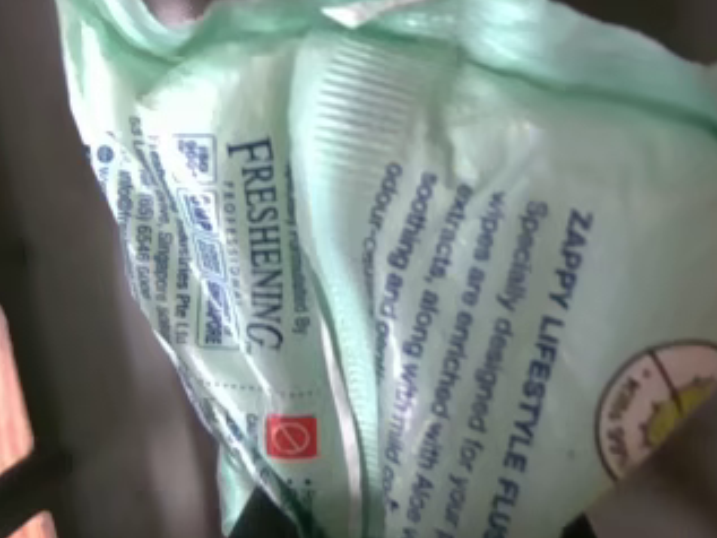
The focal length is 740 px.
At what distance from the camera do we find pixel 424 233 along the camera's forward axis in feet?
0.246

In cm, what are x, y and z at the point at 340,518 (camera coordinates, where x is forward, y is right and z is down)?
(7.8, -0.2, 2.6)

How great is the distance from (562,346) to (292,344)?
0.028 meters

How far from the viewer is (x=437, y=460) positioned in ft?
0.244

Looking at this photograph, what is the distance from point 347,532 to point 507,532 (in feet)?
0.055

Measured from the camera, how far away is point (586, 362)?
2.83 inches

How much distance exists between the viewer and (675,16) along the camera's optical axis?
0.296 feet

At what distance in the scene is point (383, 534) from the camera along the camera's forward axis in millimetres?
76

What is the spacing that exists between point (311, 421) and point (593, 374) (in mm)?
29

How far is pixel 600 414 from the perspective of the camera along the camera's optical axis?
71 mm

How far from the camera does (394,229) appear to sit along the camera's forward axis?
76mm

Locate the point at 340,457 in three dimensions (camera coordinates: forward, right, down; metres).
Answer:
(0.078, -0.002, 0.020)

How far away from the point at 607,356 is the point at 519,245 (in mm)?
14

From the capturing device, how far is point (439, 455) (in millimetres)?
74

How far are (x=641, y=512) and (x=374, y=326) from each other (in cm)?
6.5

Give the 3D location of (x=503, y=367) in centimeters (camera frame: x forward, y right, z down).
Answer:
(7.3, 1.5, 1.0)

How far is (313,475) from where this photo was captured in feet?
0.256
